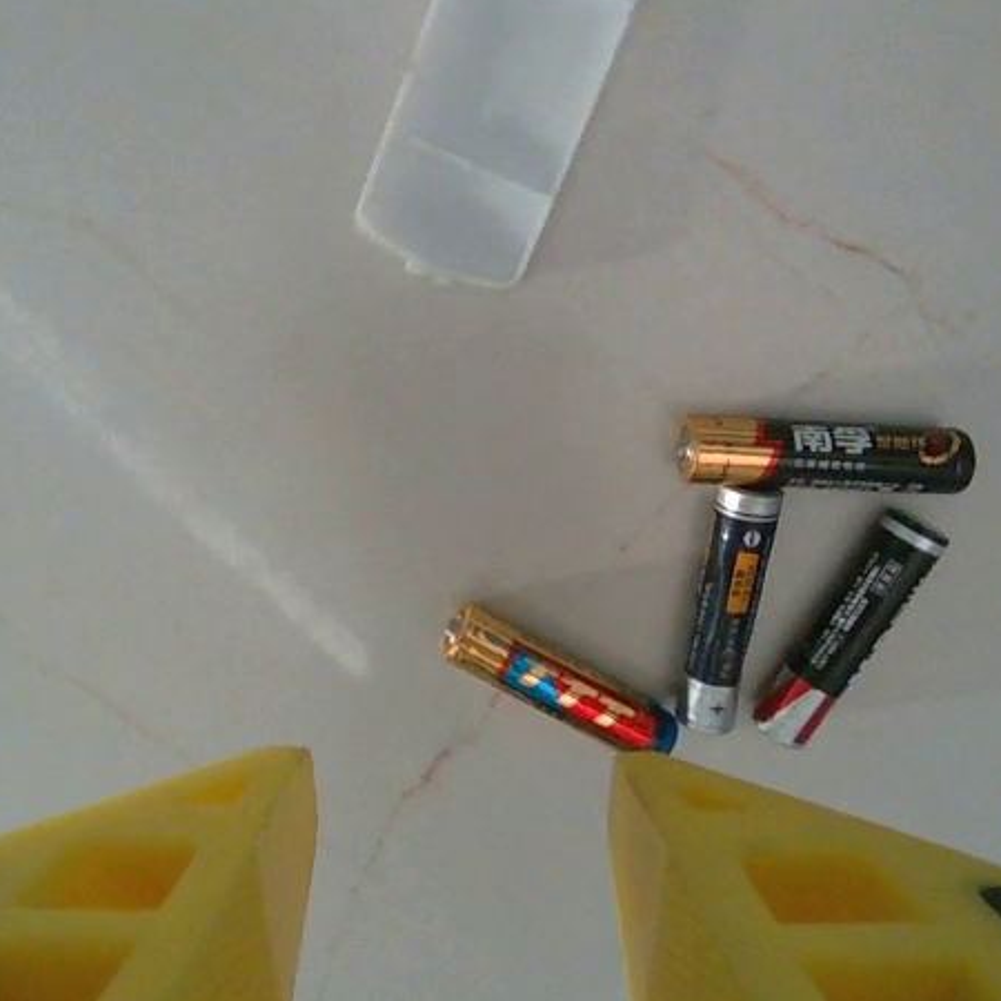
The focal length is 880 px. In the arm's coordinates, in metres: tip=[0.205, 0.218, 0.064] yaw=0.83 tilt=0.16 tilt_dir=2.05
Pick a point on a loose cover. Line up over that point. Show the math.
Loose cover: at (501, 98)
Where the gripper would land: (445, 585)
Gap right in the picture ≈ 0.008 m
Gap up in the picture ≈ 0.073 m
Picture right, in the arm's axes = (cos(yaw), sin(yaw)) = (cos(0.83), sin(0.83)) = (0.675, 0.738)
Picture up, in the arm's axes = (-sin(yaw), cos(yaw)) = (-0.738, 0.675)
Move = gap right * picture right + gap up * picture up = 0.008 * (0.675, 0.738) + 0.073 * (-0.738, 0.675) = (-0.048, 0.055) m
Target = tip + move = (0.205, 0.218) + (-0.048, 0.055) = (0.157, 0.273) m
Length of the move = sqrt((-0.048)^2 + 0.055^2) = 0.073 m
Lined up before the move (within 0.02 m)? 0.073 >= 0.02, so no
